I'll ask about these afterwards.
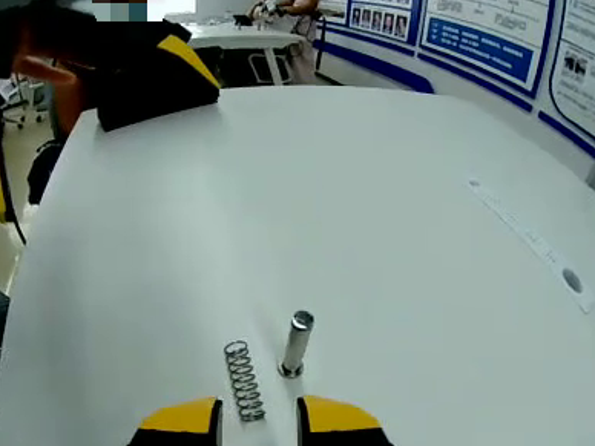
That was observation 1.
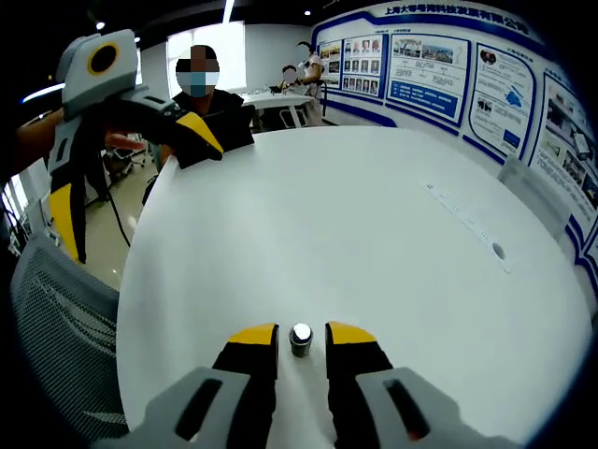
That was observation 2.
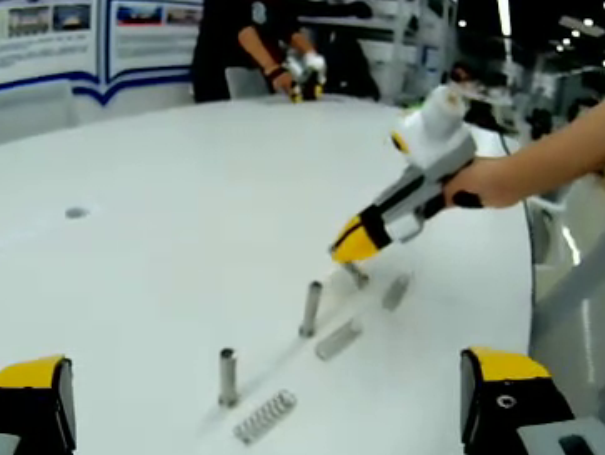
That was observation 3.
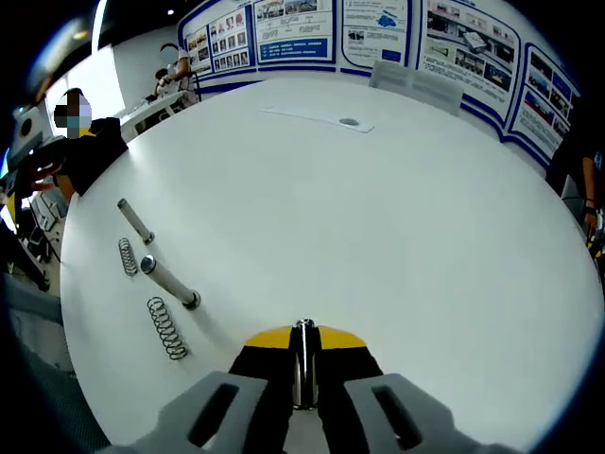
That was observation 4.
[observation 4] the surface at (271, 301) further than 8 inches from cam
no
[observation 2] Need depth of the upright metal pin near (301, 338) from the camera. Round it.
4 inches
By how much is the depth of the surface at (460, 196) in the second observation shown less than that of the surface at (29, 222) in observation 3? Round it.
2 inches
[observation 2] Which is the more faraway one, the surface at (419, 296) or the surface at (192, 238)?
the surface at (192, 238)
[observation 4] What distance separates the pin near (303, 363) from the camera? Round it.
4 inches
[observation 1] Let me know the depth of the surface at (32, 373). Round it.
6 inches
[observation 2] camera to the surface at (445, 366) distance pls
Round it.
5 inches
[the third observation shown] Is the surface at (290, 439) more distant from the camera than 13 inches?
no
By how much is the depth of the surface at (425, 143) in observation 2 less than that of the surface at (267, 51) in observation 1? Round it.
51 inches
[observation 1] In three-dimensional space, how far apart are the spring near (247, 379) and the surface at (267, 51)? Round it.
85 inches
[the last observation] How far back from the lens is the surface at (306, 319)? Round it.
5 inches
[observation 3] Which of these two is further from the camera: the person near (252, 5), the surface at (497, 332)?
the person near (252, 5)
